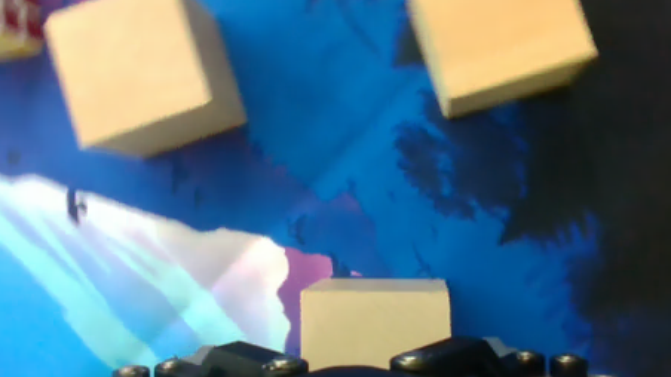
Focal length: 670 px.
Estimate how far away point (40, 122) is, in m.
0.340
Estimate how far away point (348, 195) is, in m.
0.323
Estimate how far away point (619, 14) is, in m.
0.318
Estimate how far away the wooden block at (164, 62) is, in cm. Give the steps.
Physical span ≈ 7.4 cm
Edge pixels: (66, 95), (222, 43)
Span in the image = sqrt((222 - 66)^2 + (95 - 43)^2) = 164 px
Depth = focal length * physical span / span in the image = 670 * 7.4 / 164 = 30.2 cm
